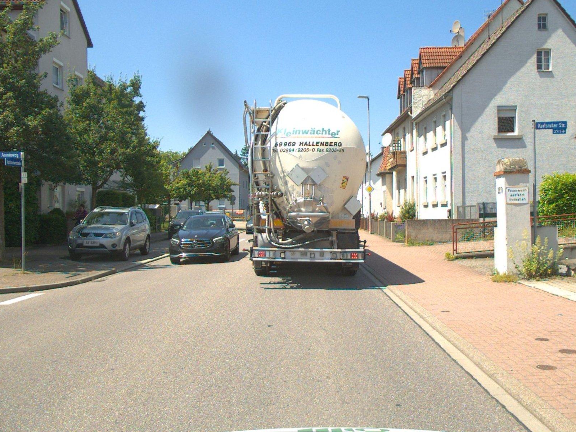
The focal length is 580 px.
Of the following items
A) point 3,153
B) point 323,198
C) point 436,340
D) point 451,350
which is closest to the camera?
point 451,350

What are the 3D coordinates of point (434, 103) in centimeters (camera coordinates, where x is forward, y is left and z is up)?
(2936, -746, 550)

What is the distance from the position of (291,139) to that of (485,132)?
18.5 m

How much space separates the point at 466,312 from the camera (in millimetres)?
8643

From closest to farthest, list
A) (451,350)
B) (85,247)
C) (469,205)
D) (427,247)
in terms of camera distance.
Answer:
(451,350)
(85,247)
(427,247)
(469,205)

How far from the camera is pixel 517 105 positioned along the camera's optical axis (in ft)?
89.6

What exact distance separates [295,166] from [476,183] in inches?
720

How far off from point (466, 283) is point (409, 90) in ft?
108

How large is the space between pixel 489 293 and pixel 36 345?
7.50 m

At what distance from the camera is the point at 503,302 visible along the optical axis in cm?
945

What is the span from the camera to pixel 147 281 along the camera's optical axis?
45.2 feet

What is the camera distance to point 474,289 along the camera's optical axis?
36.0 ft

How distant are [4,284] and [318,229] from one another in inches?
262

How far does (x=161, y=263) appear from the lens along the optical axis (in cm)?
1904

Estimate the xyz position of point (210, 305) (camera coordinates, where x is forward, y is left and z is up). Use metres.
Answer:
(9.60, 1.27, -1.40)

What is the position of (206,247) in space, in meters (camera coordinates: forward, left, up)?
(18.44, 2.55, -0.93)

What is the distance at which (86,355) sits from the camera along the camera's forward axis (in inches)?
248

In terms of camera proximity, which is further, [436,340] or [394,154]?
[394,154]

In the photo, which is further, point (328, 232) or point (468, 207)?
point (468, 207)

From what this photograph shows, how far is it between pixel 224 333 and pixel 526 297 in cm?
561

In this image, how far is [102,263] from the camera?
721 inches

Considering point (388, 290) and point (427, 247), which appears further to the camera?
point (427, 247)

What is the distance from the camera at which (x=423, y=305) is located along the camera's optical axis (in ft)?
30.9
